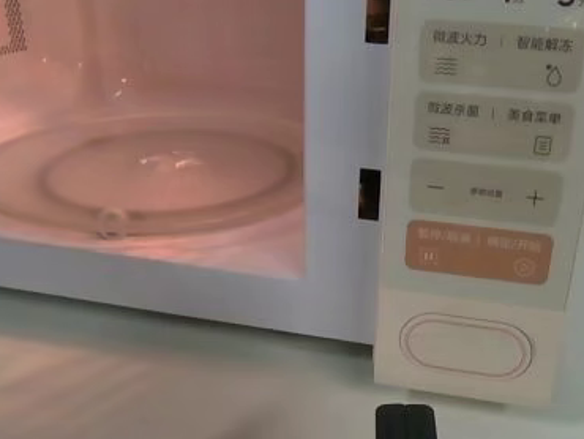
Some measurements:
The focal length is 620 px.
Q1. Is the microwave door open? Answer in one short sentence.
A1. Yes, the microwave is open.

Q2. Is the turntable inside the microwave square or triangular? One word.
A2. Round.

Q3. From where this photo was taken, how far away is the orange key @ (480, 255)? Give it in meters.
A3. 0.244 meters

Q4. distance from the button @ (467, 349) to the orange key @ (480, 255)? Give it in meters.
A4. 0.046 meters

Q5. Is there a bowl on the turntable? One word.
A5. No.

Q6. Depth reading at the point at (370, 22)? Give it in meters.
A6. 0.224 meters

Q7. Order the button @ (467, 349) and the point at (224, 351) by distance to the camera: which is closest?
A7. The button @ (467, 349)

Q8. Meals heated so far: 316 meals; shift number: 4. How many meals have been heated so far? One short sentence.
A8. 316 meals have been heated so far.

